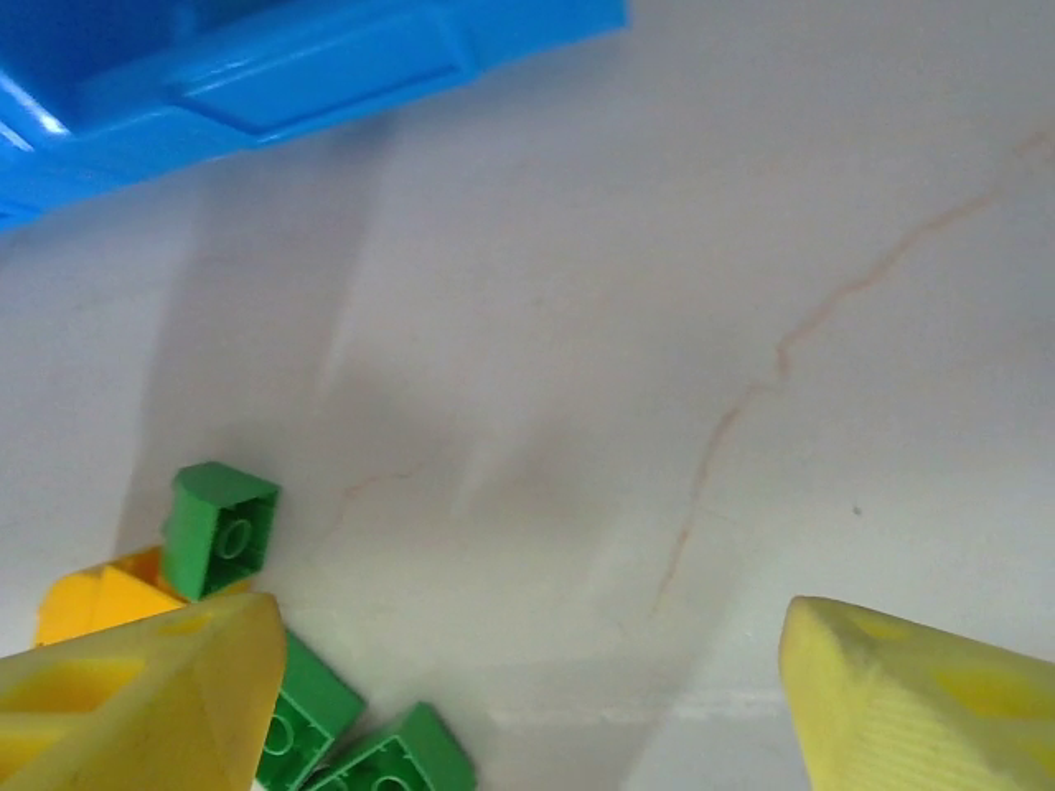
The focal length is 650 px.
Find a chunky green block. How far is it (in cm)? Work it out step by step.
Position in the image: (218, 528)
Opposite edges: (166, 523), (265, 545)
Size in the image = √((265 - 166)² + (545 - 523)²) = 101 px
Actual size ≈ 3.3 cm
Depth = focal length · actual size / size in the image = 650 · 3.3 / 101 = 21.2 cm
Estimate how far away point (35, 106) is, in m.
0.156
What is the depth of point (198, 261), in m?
0.222
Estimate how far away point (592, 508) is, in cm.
19.4
